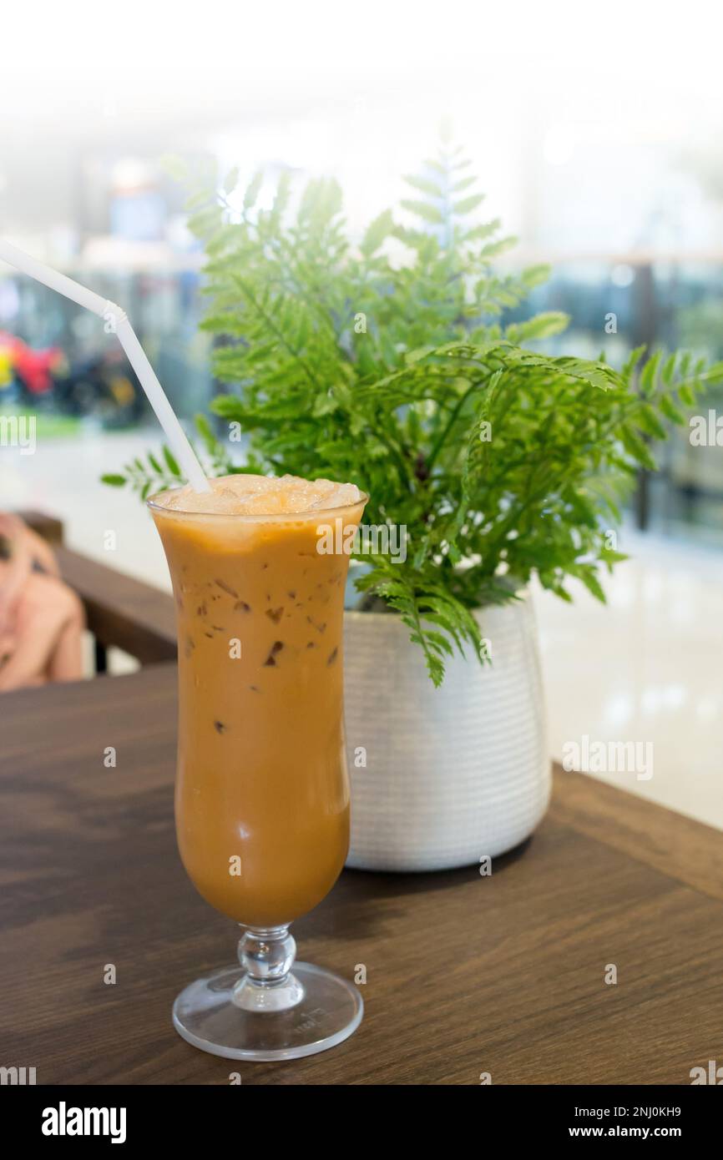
**Question:** Determine the distance from the spot at (566,412) to the glass base seen at (264,1021). Answer in a sentence.
**Answer:** The glass base seen at (264,1021) lies at a distance from the spot at (566,412) of about 29.9 cm.

**Question:** Let me check the distance from the white ceramic pot seen at (442,743) to the glass stem seen at (267,970). Answer in a sentence.
**Answer:** Going straight from the white ceramic pot seen at (442,743) to the glass stem seen at (267,970) covers 14.0 cm.

**Question:** Tell me the distance from the viewpoint to the spot at (394,926). Answer in a sentence.
**Answer:** The spot at (394,926) appears at a camera distance of 78.7 cm.

**Question:** So how far away from us is the glass stem seen at (267,970) in this picture? Answer in a sentence.
**Answer:** The camera is separated from the glass stem seen at (267,970) by 73.1 cm.

**Question:** What's the camera's distance to the glass base seen at (264,1021)? Answer in a sentence.
**Answer:** The glass base seen at (264,1021) lies at roughly 71.9 cm from the camera.

